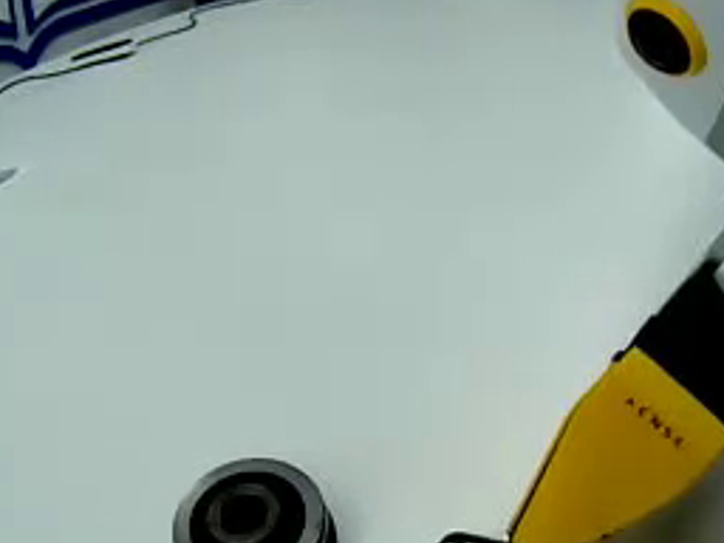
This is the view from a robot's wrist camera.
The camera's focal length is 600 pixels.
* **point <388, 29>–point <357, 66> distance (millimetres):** 206
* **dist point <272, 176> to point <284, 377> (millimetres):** 183
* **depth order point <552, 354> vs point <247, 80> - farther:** point <247, 80>
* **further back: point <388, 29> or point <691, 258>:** point <388, 29>
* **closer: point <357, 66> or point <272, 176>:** point <272, 176>
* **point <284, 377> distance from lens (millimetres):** 216
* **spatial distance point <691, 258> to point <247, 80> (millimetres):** 472
